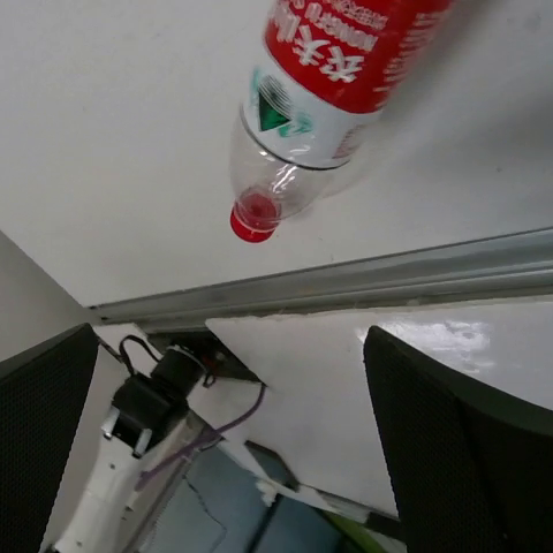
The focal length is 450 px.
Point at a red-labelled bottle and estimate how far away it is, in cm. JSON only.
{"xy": [334, 57], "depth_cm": 16.2}
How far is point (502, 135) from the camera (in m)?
0.211
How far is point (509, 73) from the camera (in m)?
0.191
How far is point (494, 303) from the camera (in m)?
0.285
